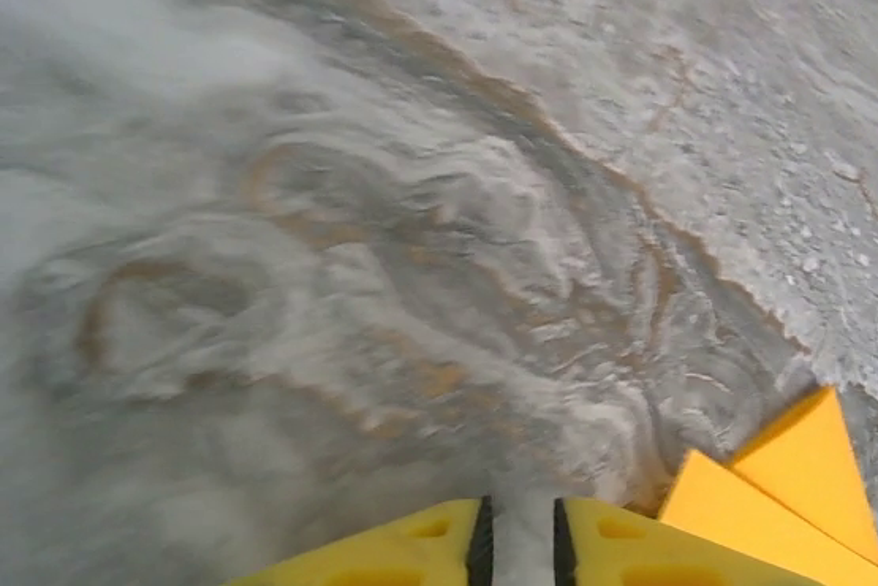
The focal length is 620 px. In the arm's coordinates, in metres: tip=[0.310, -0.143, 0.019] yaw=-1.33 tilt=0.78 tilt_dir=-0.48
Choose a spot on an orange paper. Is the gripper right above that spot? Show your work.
Orange paper: pixel (791, 504)
Where the gripper would land: (498, 522)
Offset right in the image ≈ 0.070 m
Offset up in the image ≈ -0.005 m (as if seen from straight overhead; perspective puts the point's pixel above the landing spot)
Image right, in the arm's axes = (cos(yaw), sin(yaw)) = (cos(-1.33), sin(-1.33)) = (0.238, -0.971)
Image up, in the arm's axes = (-sin(yaw), cos(yaw)) = (0.971, 0.238)
Move = offset right * image right + offset up * image up = 0.070 * (0.238, -0.971) + (-0.005) * (0.971, 0.238) = (0.012, -0.069) m
Target = tip + move = (0.310, -0.143) + (0.012, -0.069) = (0.322, -0.212) m
Distance to move = sqrt(0.012^2 + (-0.069)^2) = 0.070 m
Lined up (within 0.02 m)? 0.070 >= 0.02, so no
